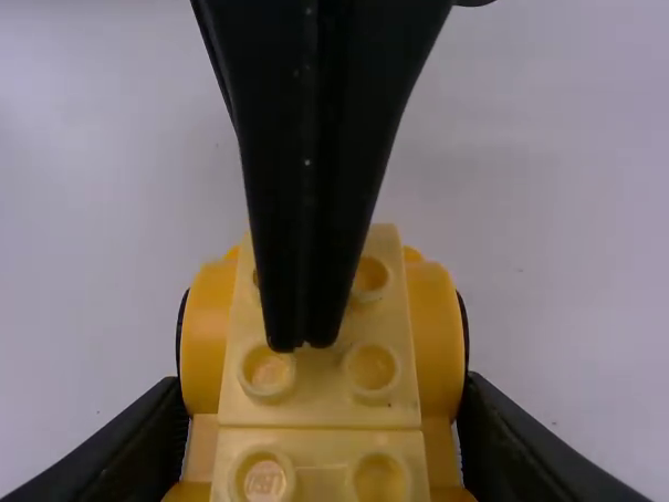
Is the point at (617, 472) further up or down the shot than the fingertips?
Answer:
down
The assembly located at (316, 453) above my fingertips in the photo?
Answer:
no
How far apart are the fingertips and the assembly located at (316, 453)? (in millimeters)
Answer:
34
